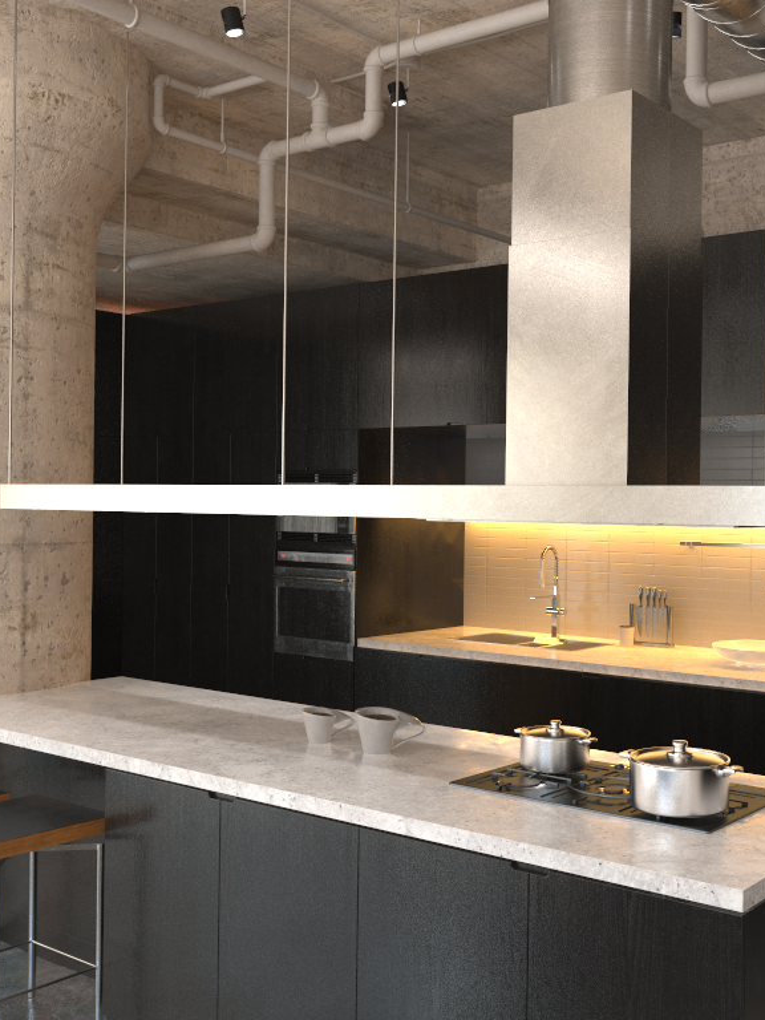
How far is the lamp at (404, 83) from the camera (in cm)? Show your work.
Edges: (409, 56), (394, 107)
Actual size ≈ 23.9 cm
Apparent size = √((409 - 394)² + (107 - 56)²) = 53 px
Focal length ≈ 1180 px
Depth = focal length · actual size / apparent size = 1180 · 23.9 / 53 = 532.1 cm
